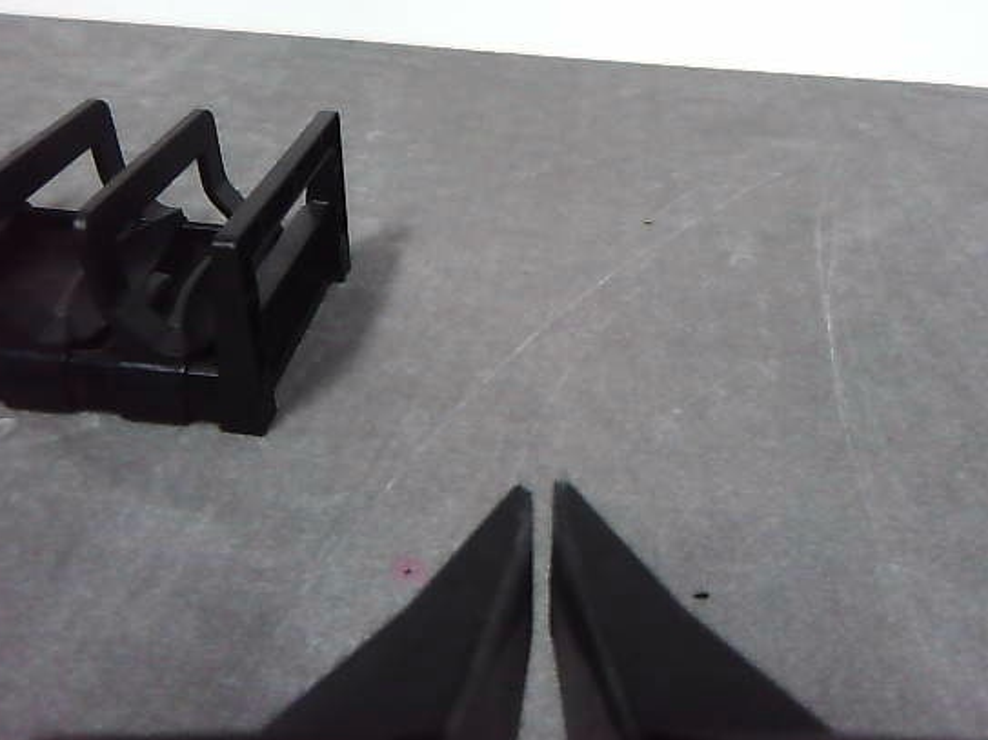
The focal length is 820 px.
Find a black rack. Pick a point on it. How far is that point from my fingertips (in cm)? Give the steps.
Where the fingertips would meet: at (545, 512), depth ≈ 12.3 cm
Black rack: at (126, 308), depth ≈ 28.1 cm
Ahead = object depth − fingertip depth = 28.1 − 12.3 = 15.8 cm
Right of the fingertips ≈ -14.1 cm
Down from the fingertips ≈ -3.2 cm
Straight-line distance = √(ahead² + right² + down²) = √(15.8² + (-14.1)² + (-3.2)²) = 21.4 cm
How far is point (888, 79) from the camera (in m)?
0.689
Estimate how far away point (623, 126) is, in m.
0.570
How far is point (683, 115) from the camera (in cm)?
59.6
